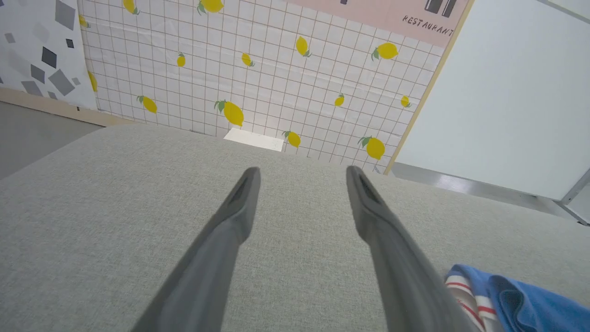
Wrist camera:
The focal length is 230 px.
What's the range from the camera to the spot at (173,152)? Measure in cm.
34.1 centimetres

Distance of the garment at (520,299) from the lens? Measure in cm.
18.2 centimetres

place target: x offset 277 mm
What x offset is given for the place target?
The x offset for the place target is 277 mm.

The spot at (423,243) closer than the lemon-patterned tiled wall at (258,69)?
Yep

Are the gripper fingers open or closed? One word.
Open

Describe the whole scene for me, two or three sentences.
A gripper with two grey fingers is over a wide, mostly bare grey surface. A bundle of blue, white and red fabric sits at the lower right. Behind the surface are a white grid backdrop with yellow lemons and a plain white panel on the right.

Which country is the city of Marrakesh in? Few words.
Morocco, in North Africa

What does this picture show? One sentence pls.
It's a gripper's view of a grey work surface with some cloth in the near right corner and a printed backdrop behind.

